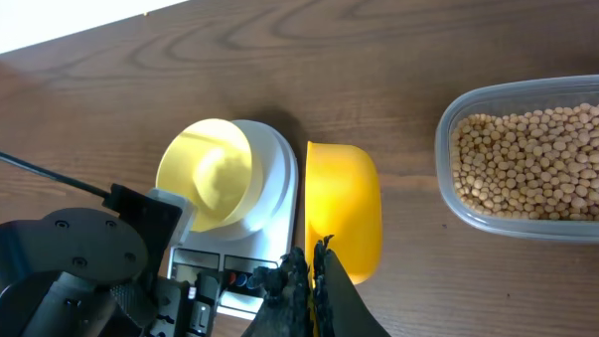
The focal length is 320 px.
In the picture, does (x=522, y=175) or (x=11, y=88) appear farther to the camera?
(x=11, y=88)

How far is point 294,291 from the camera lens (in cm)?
7.0

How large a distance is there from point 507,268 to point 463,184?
9.2 centimetres

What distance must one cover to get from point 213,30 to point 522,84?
43.7cm

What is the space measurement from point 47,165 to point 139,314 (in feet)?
1.61

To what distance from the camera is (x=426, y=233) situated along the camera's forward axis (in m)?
0.31

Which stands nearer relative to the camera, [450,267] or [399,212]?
[450,267]

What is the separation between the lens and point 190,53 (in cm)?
51.6

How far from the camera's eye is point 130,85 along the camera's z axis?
548mm

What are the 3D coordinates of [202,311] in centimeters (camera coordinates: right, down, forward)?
(-8.3, 12.2, 27.6)

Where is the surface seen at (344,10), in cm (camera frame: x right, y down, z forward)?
(6.0, -21.2, 42.7)

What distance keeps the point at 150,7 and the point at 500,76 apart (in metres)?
0.58

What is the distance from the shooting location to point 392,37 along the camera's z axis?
388 mm

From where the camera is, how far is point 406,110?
0.35 meters

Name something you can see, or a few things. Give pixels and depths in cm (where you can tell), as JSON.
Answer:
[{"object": "yellow scoop", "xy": [342, 210], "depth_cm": 10.9}, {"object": "clear tub", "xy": [446, 175]}]

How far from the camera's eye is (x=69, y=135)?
0.57 meters

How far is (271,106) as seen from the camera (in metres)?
0.42

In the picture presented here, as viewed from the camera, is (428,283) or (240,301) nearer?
(428,283)
